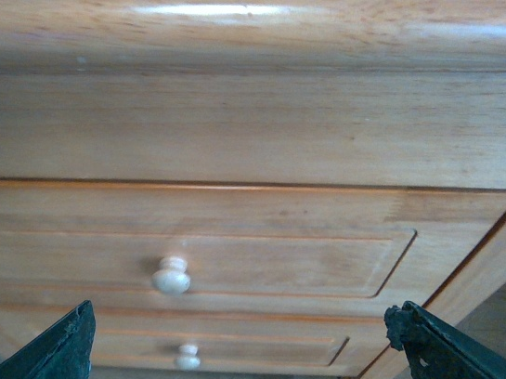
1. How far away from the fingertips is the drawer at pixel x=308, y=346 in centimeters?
About 27.2cm
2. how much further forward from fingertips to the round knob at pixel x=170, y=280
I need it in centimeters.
About 10.8cm
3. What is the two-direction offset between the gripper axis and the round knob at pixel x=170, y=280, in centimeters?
Left by 3.3cm and down by 7.5cm
